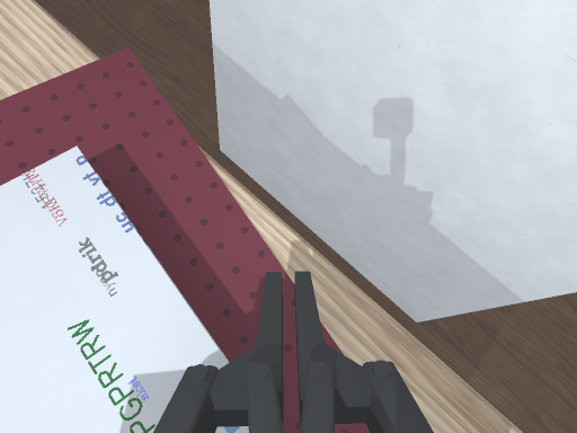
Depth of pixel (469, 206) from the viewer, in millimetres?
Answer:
Depth: 624mm.
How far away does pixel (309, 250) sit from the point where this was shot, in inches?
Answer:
Looks like 6.8in.
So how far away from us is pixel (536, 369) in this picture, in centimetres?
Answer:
111.7cm or so.
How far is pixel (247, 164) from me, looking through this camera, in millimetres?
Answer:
Looks like 1146mm.
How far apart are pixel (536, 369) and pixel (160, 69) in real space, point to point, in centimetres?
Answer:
It's about 147.1cm.
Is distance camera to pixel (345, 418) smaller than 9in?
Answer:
yes
